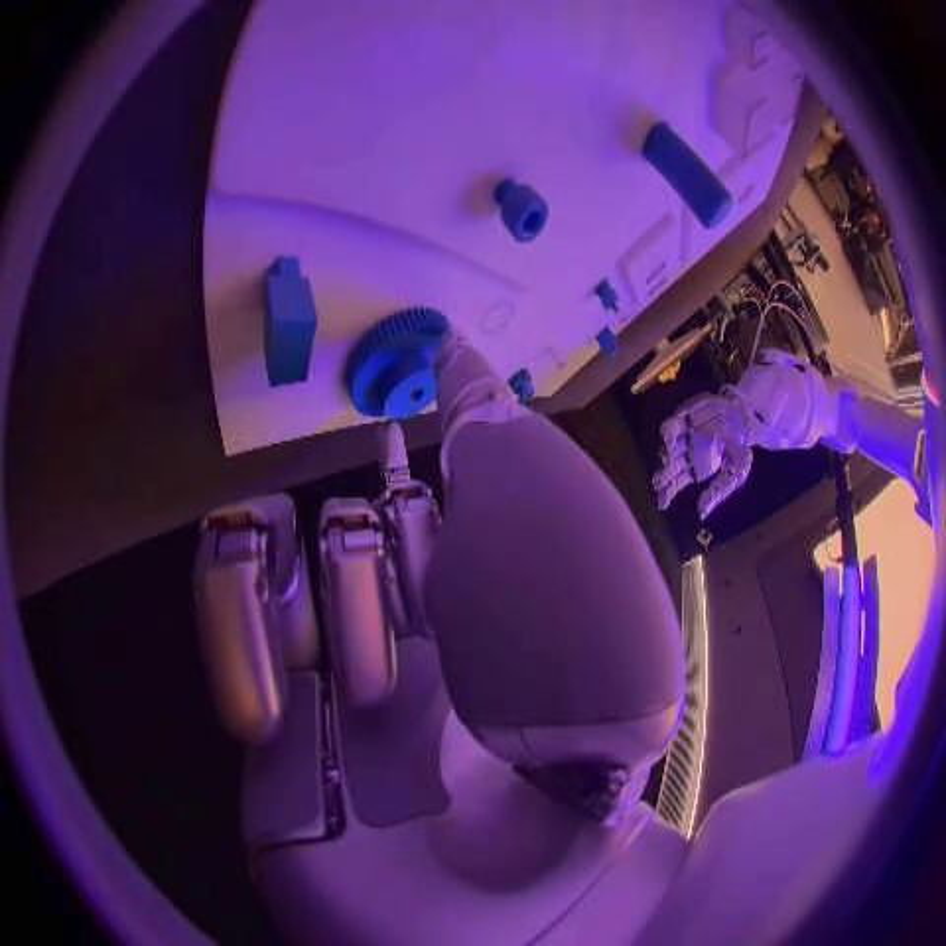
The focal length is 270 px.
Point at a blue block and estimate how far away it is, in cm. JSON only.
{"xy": [290, 310], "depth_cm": 5.7}
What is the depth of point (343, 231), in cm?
6.4
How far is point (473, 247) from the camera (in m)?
0.084
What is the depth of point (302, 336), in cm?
6.1
